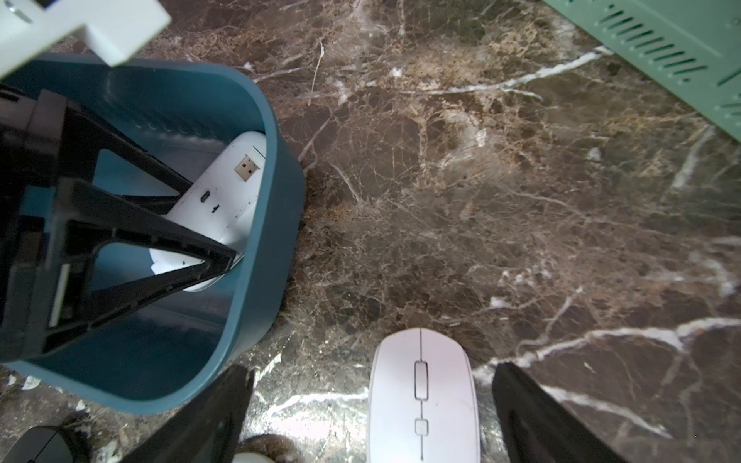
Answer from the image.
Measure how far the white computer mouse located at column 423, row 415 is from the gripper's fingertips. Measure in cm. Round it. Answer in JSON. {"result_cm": 6}
